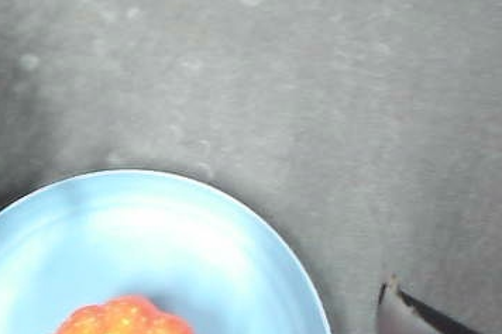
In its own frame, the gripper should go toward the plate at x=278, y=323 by 5.0 centimetres right and 10.6 centimetres down.
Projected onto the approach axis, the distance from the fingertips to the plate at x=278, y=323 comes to 14.8 centimetres.
